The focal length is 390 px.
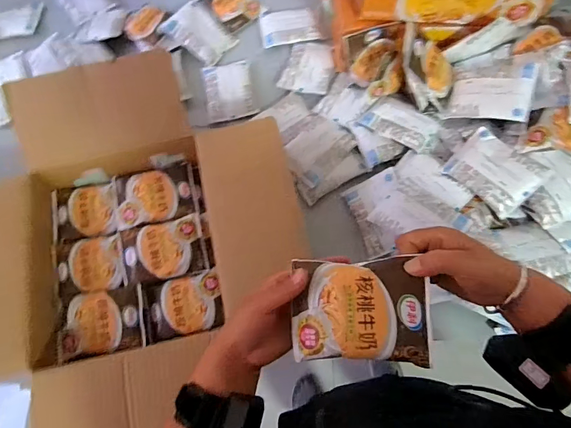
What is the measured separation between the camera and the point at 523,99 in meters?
0.618

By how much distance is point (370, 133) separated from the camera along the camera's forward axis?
0.718 metres

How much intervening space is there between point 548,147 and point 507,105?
96 mm

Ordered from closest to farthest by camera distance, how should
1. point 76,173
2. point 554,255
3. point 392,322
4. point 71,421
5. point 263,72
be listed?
point 392,322
point 71,421
point 554,255
point 76,173
point 263,72

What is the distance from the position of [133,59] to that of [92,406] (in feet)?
1.625

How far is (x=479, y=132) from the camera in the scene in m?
0.648

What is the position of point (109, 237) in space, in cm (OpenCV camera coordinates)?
(-29.3, 4.0, 65.4)

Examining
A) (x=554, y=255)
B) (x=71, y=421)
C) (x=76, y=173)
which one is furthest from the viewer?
(x=76, y=173)

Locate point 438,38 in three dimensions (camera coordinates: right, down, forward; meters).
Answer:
(0.283, -0.325, 0.725)

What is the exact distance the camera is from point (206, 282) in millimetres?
637

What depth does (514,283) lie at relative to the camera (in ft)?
1.145

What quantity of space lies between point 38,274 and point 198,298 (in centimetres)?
24.4

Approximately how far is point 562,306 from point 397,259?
144 mm

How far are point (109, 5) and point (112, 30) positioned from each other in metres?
0.102

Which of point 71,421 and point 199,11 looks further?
point 199,11

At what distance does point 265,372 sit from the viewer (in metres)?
1.217

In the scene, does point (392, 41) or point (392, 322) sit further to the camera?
point (392, 41)

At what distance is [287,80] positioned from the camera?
773 mm

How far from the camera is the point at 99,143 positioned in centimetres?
64.4

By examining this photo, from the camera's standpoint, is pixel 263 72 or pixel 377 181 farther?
pixel 263 72

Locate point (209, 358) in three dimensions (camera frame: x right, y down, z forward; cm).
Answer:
(-7.6, 14.5, 39.3)

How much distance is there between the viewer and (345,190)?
0.699 meters

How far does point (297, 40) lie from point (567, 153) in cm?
54.4
